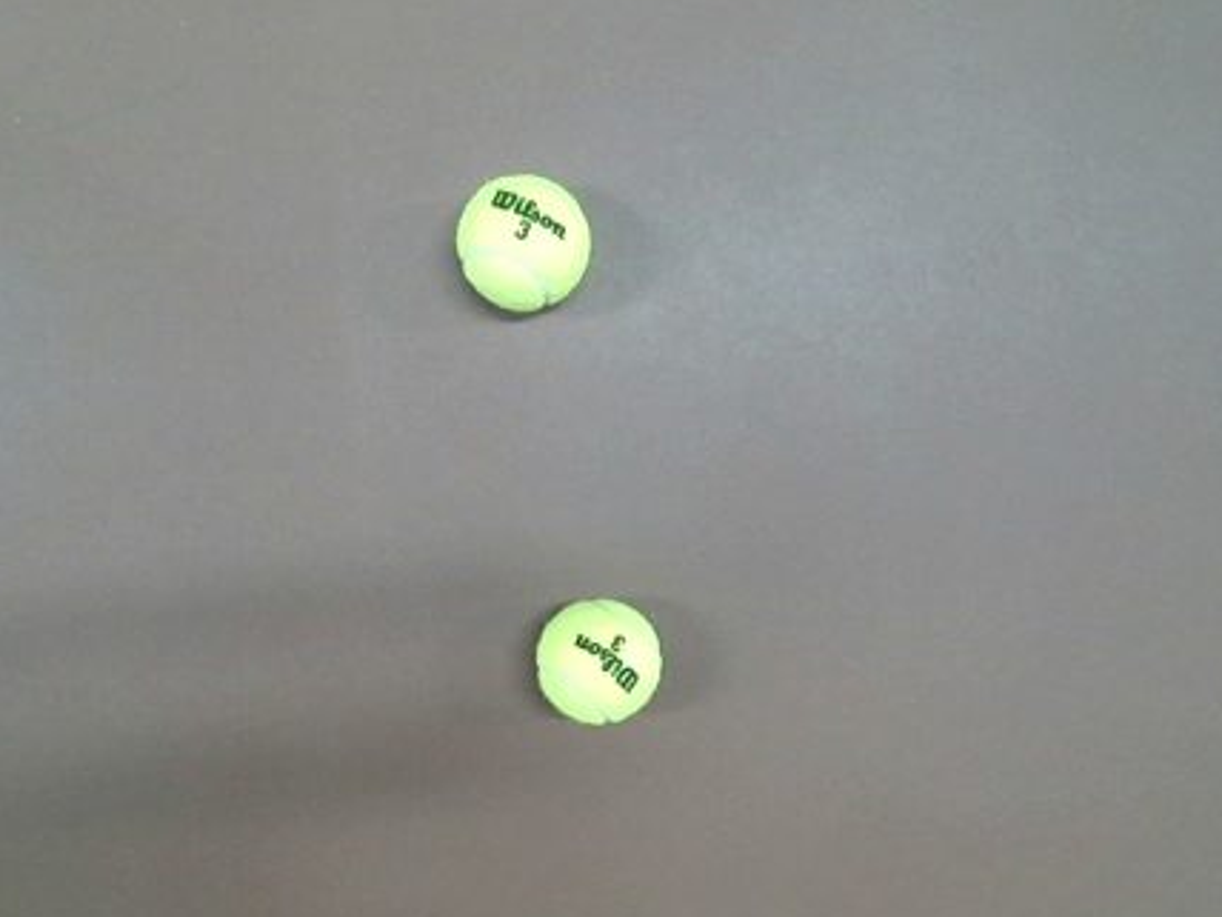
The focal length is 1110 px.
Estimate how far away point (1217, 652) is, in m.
0.645
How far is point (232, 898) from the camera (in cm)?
67.0
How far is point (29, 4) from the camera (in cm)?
59.0
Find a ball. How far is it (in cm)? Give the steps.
Pixel: (521, 238)
Opposite edges: (523, 175), (523, 312)
Size in the image = 312 - 175 = 137 px
True size ~ 6.8 cm
Depth = focal length * true size / size in the image = 1110 * 6.8 / 137 = 55.1 cm
